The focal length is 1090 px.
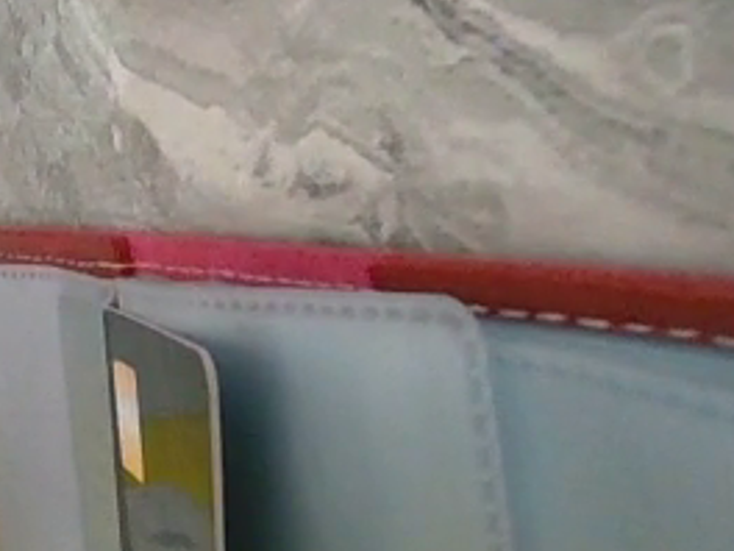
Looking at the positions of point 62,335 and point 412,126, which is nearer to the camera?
point 412,126

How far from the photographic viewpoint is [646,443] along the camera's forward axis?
63 millimetres

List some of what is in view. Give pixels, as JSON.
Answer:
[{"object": "credit card", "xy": [162, 549]}]

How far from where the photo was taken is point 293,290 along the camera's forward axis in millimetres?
89

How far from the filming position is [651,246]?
0.064 metres

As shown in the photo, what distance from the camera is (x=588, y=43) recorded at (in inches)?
2.58

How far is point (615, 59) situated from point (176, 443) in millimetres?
51

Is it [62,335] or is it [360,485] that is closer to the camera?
[360,485]

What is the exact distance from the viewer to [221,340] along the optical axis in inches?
3.75

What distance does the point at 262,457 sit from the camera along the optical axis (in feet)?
0.301

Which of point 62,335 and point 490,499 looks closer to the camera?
point 490,499

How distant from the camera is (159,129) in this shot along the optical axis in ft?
0.349

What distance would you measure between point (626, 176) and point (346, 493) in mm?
33

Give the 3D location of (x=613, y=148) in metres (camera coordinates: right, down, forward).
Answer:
(0.014, -0.007, 0.065)

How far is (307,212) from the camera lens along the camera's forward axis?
0.089 meters

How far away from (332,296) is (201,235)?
24 millimetres

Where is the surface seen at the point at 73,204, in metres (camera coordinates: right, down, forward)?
(-0.035, -0.008, 0.126)

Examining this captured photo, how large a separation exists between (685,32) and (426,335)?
0.026 metres
